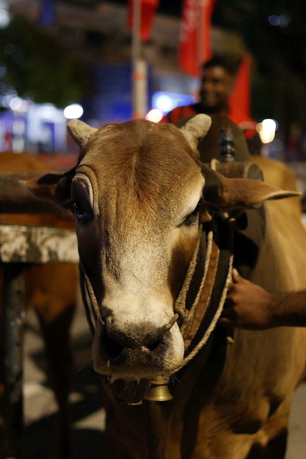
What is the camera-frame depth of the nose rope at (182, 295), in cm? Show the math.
Edges: (201, 224), (166, 331)
Actual span across the view ≈ 36.9 cm
Apparent span = √((201 − 166)² + (331 − 224)²) = 113 px
Focal length ≈ 470 px
Distance = focal length × actual span ÷ apparent span = 470 × 36.9 ÷ 113 = 153.5 cm
